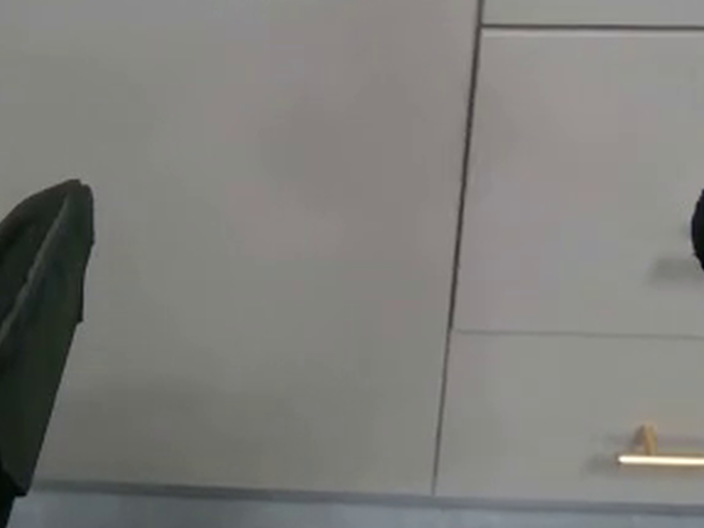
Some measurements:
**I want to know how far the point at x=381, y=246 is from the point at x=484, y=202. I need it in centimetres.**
7.0 centimeters

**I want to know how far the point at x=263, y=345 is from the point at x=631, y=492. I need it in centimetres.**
35.5 centimeters

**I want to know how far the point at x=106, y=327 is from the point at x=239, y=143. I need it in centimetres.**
20.1 centimeters

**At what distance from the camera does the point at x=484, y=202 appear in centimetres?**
45.8 centimeters

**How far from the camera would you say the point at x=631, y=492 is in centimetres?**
69.4 centimeters

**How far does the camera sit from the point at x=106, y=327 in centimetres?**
56.2 centimeters

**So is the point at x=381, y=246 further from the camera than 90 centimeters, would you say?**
no

